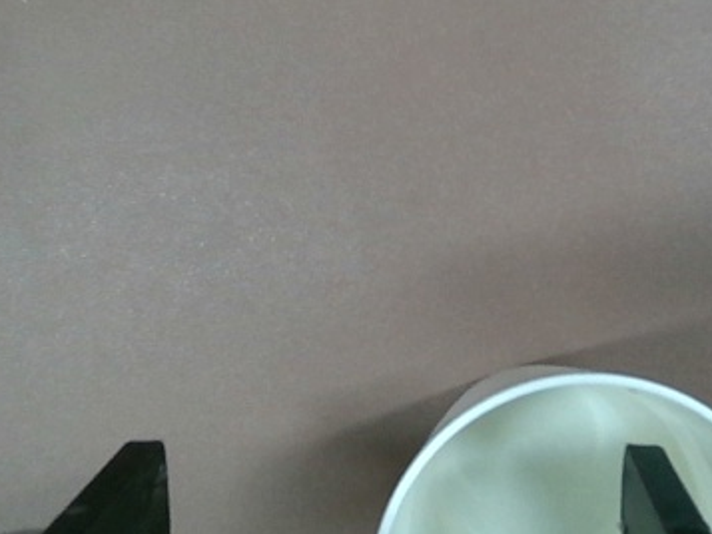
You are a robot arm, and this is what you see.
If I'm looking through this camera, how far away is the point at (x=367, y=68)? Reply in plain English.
About 8.6 in from the camera.
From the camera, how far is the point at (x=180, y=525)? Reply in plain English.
Depth: 8.9 in.
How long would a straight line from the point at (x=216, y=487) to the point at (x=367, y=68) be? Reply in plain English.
My estimate is 4.9 in.
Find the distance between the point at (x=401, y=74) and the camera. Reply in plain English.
About 8.6 in from the camera.
